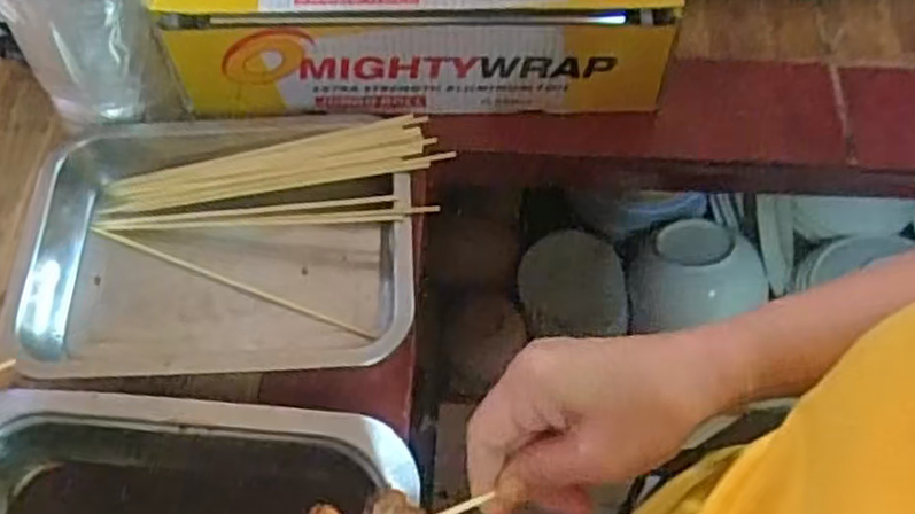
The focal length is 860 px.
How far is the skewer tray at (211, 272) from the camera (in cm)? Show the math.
Endpoints: (20, 257), (414, 239)
Actual size ≈ 27.3 cm
Size in pixels = √((414 - 20)² + (257 - 239)²) = 394 px
Depth = focal length × actual size / size in pixels = 860 × 27.3 / 394 = 59.6 cm
